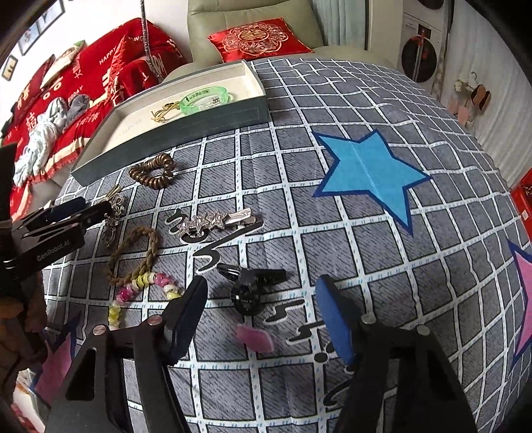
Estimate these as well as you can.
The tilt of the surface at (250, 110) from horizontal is 89°.
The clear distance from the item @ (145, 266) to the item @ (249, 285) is 0.055 m.
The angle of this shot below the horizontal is 57°.
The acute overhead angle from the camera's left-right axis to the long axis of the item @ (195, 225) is 3°.
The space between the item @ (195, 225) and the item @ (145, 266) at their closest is 0.011 m.
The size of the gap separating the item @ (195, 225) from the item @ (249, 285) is 0.026 m.
